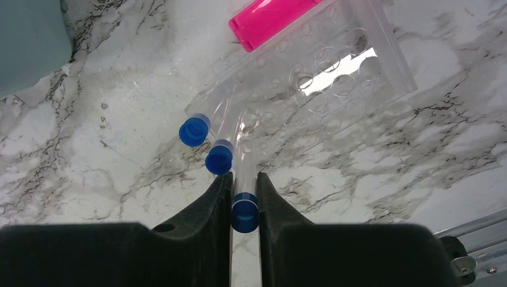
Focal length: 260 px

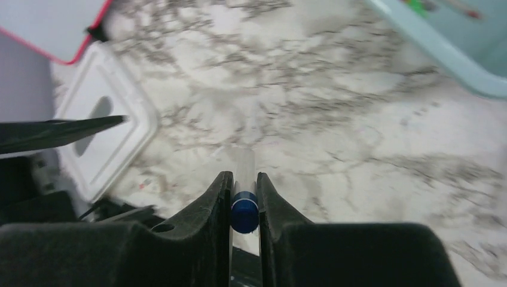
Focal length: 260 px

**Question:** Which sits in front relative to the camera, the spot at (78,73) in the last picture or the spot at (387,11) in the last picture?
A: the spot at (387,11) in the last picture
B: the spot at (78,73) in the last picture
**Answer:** A: the spot at (387,11) in the last picture

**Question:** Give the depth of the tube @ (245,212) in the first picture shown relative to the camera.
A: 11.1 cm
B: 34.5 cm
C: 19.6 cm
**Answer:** A: 11.1 cm

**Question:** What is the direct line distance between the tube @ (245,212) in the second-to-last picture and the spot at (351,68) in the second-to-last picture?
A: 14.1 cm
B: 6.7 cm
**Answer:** A: 14.1 cm

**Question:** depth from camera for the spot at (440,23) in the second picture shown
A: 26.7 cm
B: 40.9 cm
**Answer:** A: 26.7 cm

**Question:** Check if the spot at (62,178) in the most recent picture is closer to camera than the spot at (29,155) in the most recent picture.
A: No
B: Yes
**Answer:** A: No

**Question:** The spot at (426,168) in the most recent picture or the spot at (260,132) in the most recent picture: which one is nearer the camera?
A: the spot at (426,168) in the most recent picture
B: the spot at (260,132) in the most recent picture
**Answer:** A: the spot at (426,168) in the most recent picture

